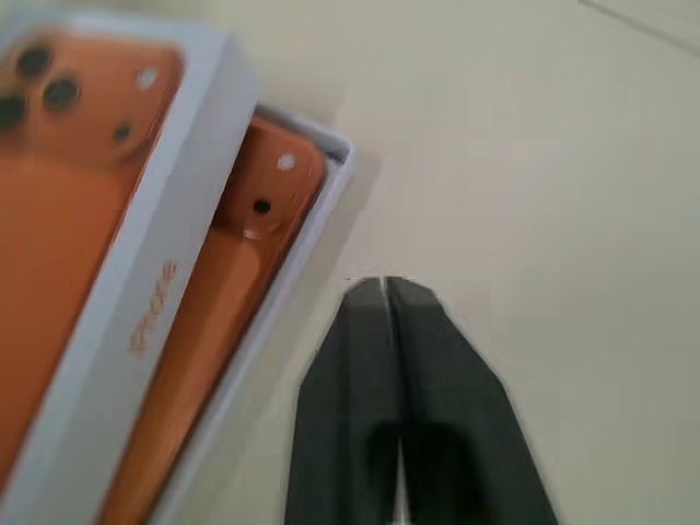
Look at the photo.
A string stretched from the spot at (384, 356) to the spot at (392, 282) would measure 0.9 in.
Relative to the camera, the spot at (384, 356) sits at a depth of 2.6 in.
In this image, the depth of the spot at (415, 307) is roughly 3.0 in.
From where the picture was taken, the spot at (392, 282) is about 3.4 in away.
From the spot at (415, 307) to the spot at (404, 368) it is 0.5 in.
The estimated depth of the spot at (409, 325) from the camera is 2.8 in.
